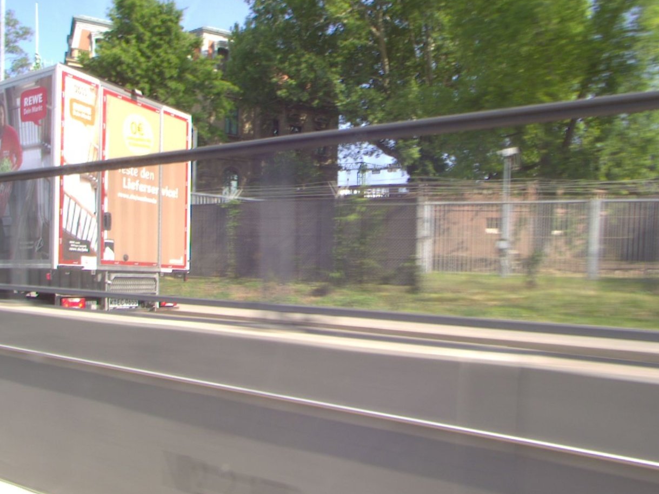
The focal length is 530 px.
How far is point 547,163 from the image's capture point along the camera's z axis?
21.7 m

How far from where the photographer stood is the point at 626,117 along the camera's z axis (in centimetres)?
210

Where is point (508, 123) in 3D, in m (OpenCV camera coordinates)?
(0.74, -0.49, 2.28)

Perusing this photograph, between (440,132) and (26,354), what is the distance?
308 cm

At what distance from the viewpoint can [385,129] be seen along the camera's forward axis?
257cm

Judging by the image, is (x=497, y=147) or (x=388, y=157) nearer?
(x=497, y=147)

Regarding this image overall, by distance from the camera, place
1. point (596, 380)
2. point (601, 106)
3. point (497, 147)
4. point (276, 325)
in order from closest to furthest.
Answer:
1. point (601, 106)
2. point (497, 147)
3. point (276, 325)
4. point (596, 380)

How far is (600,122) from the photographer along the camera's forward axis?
2.16 meters

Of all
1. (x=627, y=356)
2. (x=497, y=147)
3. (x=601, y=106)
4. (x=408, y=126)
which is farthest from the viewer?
(x=627, y=356)

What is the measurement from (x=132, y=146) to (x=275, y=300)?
4271 mm

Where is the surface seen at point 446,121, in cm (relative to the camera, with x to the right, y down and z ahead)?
(51, -52, 238)

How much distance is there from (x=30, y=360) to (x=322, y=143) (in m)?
2.57

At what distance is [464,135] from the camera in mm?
2351

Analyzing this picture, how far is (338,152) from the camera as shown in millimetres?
2661

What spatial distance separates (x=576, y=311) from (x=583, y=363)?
333 centimetres

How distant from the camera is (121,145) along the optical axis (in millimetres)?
6178

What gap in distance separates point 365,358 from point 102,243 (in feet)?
10.4

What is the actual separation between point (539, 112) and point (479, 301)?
333 inches

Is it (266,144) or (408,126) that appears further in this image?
(266,144)

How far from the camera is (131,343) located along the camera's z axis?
10.1ft

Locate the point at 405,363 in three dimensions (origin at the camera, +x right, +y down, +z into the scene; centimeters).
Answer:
(79, 117, 553)

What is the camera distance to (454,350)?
6882mm

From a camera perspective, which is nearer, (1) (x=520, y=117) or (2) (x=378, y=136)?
(1) (x=520, y=117)
